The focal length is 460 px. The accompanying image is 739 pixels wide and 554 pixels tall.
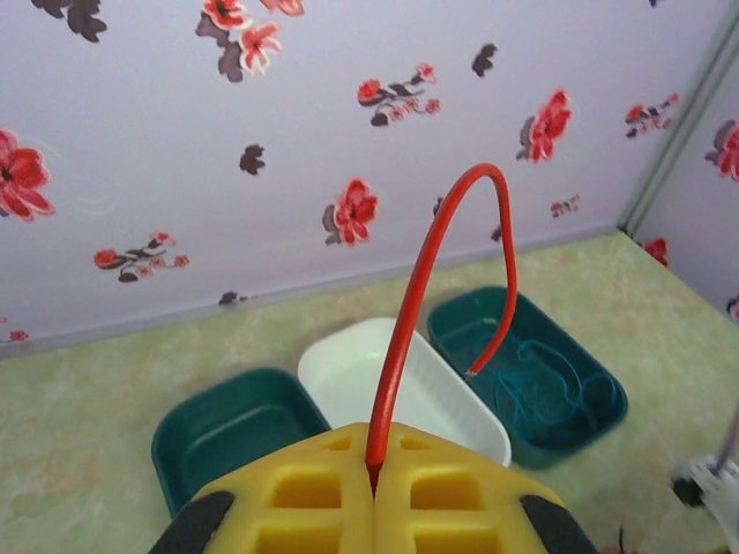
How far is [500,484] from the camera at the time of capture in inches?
2.62

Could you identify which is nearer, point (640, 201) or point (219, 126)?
point (219, 126)

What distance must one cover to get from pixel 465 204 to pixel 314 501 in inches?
28.48

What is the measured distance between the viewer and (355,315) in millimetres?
686

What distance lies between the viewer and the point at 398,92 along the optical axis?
59.0cm

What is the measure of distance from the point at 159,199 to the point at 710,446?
2.482 feet

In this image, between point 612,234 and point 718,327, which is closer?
point 718,327

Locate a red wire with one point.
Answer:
[398,347]

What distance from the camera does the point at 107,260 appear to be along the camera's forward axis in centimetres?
59.9

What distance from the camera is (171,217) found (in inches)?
23.29

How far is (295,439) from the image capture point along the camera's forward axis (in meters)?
0.529

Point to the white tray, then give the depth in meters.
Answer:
(445, 404), 0.565 meters

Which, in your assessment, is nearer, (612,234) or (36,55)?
(36,55)

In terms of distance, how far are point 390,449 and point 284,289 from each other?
2.208 ft

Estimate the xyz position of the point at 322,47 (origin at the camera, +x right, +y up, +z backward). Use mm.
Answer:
(-54, 265, -522)

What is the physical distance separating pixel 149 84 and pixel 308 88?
177 millimetres

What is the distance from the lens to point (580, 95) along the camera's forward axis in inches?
27.17

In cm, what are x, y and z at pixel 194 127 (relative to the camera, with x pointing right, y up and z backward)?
(-20.5, 17.5, -53.0)

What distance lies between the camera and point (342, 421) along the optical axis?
55.1cm

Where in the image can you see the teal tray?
[583,439]
